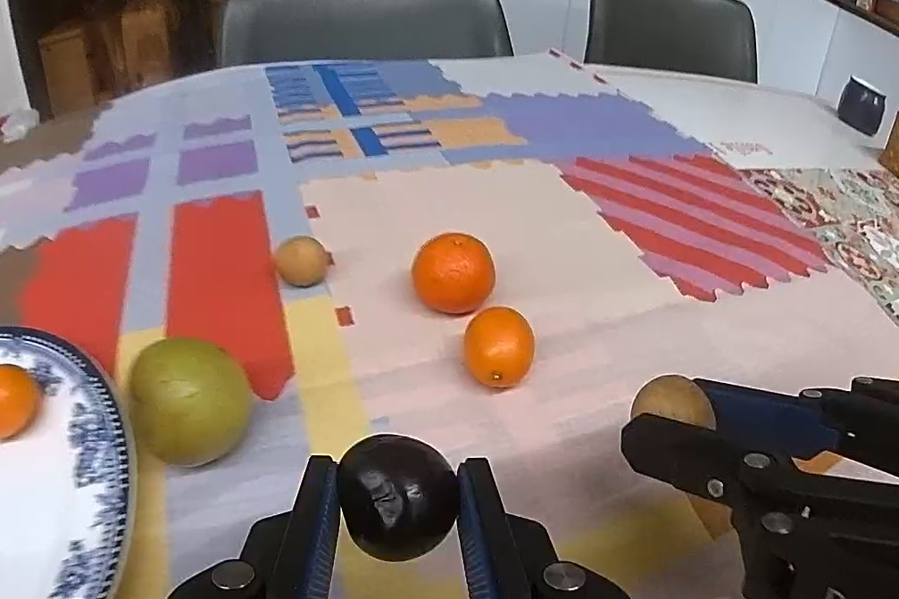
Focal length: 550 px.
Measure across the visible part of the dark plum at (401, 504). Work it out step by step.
True size ≈ 2.8 cm
Edges: (387, 434), (412, 559)
Size in pixels = sqrt((412 - 387)^2 + (559 - 434)^2) = 127 px
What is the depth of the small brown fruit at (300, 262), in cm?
27.5
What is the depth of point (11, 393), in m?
0.189
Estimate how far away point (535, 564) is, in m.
0.086
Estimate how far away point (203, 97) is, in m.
0.490
